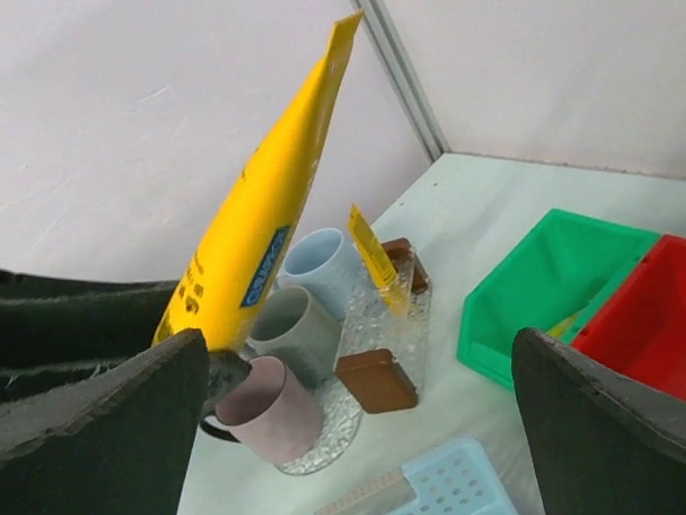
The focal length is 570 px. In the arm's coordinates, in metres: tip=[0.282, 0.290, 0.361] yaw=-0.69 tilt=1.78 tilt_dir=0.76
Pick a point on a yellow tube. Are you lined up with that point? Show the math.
Yellow tube: pixel (245, 243)
Spot straight below the gripper: below the image
Gap right in the image ≈ -0.019 m
Gap up in the image ≈ 0.020 m
Image right, in the arm's axes = (cos(yaw), sin(yaw)) = (cos(-0.69), sin(-0.69)) = (0.771, -0.637)
Image up, in the arm's axes = (-sin(yaw), cos(yaw)) = (0.637, 0.771)
Move = gap right * image right + gap up * image up = -0.019 * (0.771, -0.637) + 0.020 * (0.637, 0.771) = (-0.002, 0.028) m
Goal = tip + move = (0.282, 0.290) + (-0.002, 0.028) = (0.280, 0.318) m
Length of the move = sqrt((-0.002)^2 + 0.028^2) = 0.028 m
Lined up (within 0.02 m)? 0.028 >= 0.02, so no
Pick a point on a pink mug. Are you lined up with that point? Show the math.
Pink mug: pixel (271, 414)
Spot straight below the gripper: below the image
Gap right in the image ≈ -0.239 m
Gap up in the image ≈ 0.253 m
Image right, in the arm's axes = (cos(yaw), sin(yaw)) = (cos(-0.69), sin(-0.69)) = (0.771, -0.637)
Image up, in the arm's axes = (-sin(yaw), cos(yaw)) = (0.637, 0.771)
Move = gap right * image right + gap up * image up = -0.239 * (0.771, -0.637) + 0.253 * (0.637, 0.771) = (-0.023, 0.347) m
Goal = tip + move = (0.282, 0.290) + (-0.023, 0.347) = (0.259, 0.637) m
Length of the move = sqrt((-0.023)^2 + 0.347^2) = 0.348 m
Lined up (within 0.02 m)? 0.348 >= 0.02, so no
